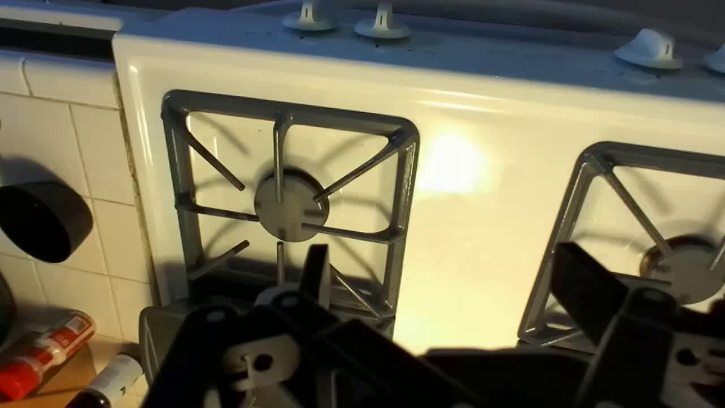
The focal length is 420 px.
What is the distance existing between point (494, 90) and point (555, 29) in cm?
16.0

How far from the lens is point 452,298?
471 mm

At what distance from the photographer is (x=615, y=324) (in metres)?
0.096

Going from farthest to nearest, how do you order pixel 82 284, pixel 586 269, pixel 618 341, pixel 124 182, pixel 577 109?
pixel 82 284 > pixel 124 182 > pixel 577 109 > pixel 586 269 > pixel 618 341

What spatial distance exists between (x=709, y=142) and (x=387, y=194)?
0.279 metres

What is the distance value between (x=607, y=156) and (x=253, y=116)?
328 mm

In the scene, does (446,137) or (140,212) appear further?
(140,212)

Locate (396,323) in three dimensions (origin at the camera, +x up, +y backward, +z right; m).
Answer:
(-0.141, -0.503, 0.037)

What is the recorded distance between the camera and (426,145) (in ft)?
1.299

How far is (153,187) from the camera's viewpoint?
469mm

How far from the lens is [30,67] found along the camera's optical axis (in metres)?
0.439

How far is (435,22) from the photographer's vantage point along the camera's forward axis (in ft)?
1.493

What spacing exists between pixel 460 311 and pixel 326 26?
0.341 m

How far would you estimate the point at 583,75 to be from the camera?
358 millimetres

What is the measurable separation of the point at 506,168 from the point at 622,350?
1.053ft

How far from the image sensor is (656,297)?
4.51 inches

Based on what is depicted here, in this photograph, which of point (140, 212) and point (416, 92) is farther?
point (140, 212)

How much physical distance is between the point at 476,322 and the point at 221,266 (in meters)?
0.316

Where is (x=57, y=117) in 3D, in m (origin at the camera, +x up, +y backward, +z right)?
(0.100, -0.460, -0.341)

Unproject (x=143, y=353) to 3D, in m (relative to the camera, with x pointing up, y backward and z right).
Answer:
(-0.181, -0.513, -0.275)

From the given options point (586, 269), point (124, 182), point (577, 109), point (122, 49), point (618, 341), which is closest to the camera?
point (618, 341)

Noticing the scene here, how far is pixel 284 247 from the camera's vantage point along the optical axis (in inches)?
19.11

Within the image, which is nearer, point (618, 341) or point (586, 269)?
point (618, 341)
